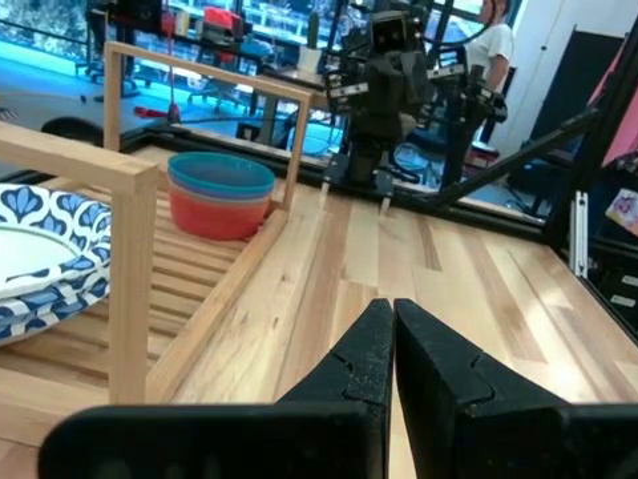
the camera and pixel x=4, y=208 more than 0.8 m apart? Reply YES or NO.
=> NO
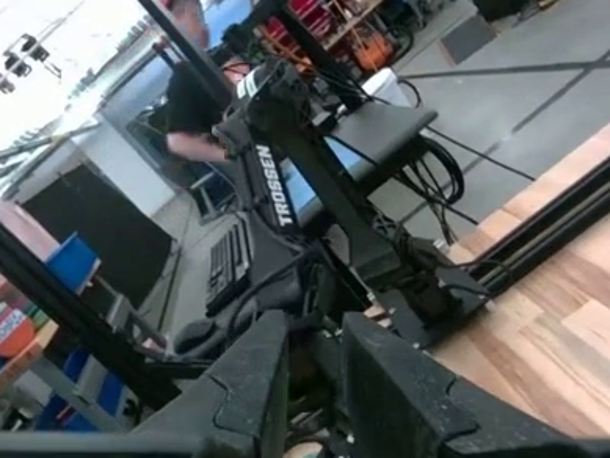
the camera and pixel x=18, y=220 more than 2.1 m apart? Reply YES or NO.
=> YES
